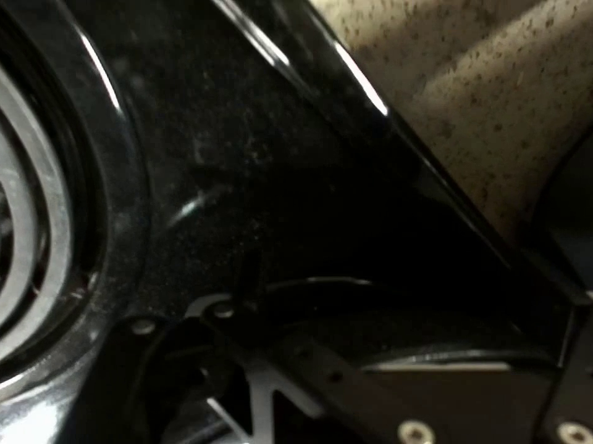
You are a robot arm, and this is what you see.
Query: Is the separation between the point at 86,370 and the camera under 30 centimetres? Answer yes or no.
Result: Yes.
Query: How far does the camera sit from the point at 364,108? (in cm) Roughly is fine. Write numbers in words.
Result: Seventeen centimetres.
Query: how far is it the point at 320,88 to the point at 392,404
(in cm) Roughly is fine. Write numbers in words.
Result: Twelve centimetres.
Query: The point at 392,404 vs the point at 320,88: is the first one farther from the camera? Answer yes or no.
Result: No.
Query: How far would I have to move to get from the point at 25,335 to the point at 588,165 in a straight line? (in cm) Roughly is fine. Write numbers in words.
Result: Twenty-eight centimetres.
